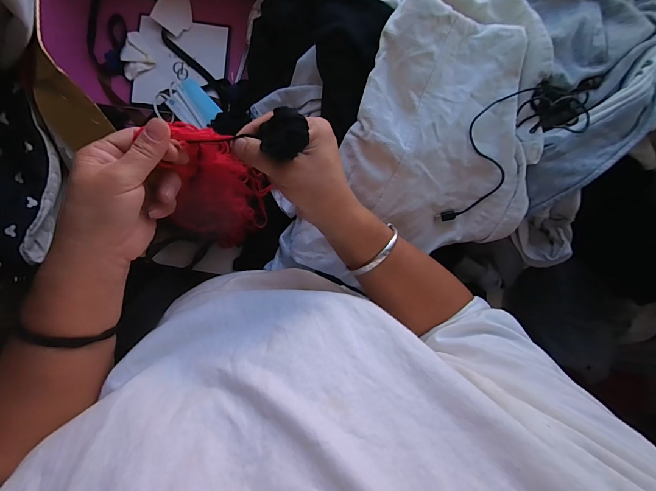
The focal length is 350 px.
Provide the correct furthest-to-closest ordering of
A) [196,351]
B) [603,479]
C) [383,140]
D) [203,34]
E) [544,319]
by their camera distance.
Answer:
[544,319]
[203,34]
[383,140]
[196,351]
[603,479]

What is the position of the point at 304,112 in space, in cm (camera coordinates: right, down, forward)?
(-3.3, -18.1, 45.8)

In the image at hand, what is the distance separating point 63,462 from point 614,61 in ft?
2.01

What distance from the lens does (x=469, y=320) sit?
12.92 inches

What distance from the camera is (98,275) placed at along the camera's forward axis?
0.25m

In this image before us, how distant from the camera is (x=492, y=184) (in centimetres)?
40.5

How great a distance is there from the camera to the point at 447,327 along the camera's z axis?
33.5cm

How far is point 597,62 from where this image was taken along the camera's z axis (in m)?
0.40

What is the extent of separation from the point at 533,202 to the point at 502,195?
42mm

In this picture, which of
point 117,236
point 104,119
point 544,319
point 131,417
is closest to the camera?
point 131,417

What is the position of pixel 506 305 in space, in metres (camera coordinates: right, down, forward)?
(0.279, 0.092, 0.567)

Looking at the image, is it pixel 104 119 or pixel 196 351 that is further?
pixel 104 119

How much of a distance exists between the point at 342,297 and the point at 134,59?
0.46m

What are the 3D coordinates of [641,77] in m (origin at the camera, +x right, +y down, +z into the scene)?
(0.344, -0.186, 0.393)

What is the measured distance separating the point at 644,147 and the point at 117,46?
28.28 inches

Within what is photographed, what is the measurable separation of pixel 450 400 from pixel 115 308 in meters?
0.25

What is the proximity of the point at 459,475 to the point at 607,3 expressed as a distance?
1.746 feet

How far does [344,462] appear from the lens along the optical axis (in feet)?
0.60

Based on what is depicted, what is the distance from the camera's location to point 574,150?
15.76 inches

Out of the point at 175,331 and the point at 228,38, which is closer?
the point at 175,331

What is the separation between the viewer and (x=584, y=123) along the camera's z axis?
39.6cm

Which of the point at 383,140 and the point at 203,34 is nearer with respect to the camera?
the point at 383,140

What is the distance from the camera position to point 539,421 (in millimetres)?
207
